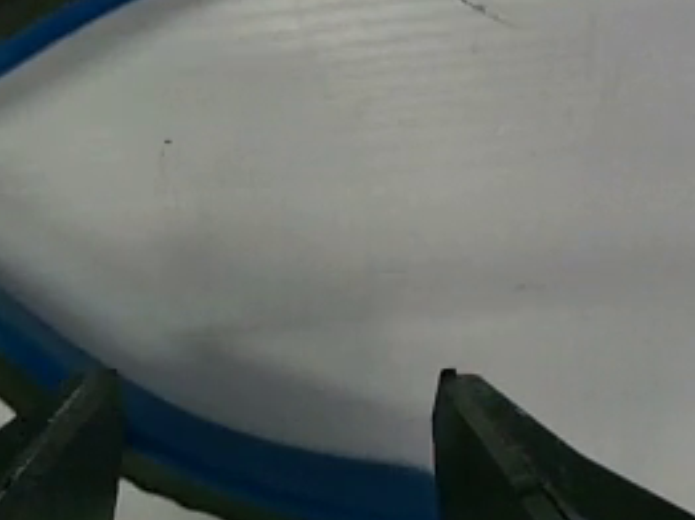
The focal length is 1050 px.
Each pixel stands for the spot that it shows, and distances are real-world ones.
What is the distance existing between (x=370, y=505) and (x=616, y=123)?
76 millimetres

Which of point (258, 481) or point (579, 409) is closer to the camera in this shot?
point (258, 481)

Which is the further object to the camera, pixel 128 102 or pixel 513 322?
pixel 513 322

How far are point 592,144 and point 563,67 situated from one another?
0.014 m

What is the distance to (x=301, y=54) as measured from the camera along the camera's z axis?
0.165 meters

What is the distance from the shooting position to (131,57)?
160 mm

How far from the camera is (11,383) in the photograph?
0.151 metres

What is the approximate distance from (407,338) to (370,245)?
0.059 ft

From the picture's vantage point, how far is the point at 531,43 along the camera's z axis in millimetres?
173

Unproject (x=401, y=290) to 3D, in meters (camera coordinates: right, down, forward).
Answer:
(0.009, 0.005, 0.179)

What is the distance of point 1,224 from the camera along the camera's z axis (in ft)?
0.532

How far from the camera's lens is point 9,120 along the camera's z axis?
158 mm

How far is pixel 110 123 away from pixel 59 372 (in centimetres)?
4.0

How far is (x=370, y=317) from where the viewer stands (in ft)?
0.588

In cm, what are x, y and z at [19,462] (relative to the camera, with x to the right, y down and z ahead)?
(-3.3, 2.0, 10.3)

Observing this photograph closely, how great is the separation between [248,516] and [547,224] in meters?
0.070

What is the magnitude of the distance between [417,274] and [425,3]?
1.76 inches

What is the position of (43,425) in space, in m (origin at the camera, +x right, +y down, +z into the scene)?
(-0.034, 0.019, 0.116)

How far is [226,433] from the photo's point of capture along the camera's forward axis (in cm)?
17.4

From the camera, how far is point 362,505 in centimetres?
17.1
